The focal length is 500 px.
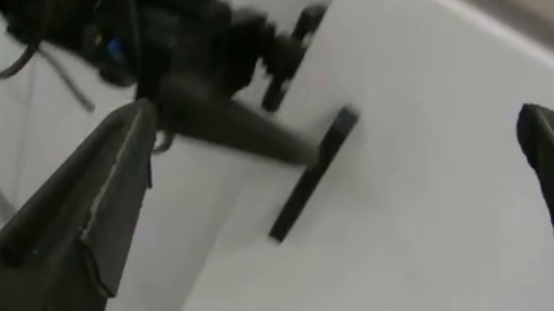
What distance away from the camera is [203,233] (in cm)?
56.0

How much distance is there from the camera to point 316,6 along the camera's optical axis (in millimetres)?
390

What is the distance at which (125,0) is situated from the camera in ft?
0.853

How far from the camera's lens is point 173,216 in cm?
58.5

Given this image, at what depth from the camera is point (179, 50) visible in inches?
9.93

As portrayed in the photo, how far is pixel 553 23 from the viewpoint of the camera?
29.3cm

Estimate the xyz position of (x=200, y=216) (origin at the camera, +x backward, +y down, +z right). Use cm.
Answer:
(-55.6, 6.5, -8.2)

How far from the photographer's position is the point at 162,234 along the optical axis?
1.995 ft

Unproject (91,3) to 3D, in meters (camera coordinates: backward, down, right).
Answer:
(-0.267, -0.080, -0.098)

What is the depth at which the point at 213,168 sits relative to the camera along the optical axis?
0.525m

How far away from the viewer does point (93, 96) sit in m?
0.623

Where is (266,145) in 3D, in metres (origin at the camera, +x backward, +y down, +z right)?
(-0.220, -0.005, -0.004)

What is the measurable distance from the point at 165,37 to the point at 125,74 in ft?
0.106
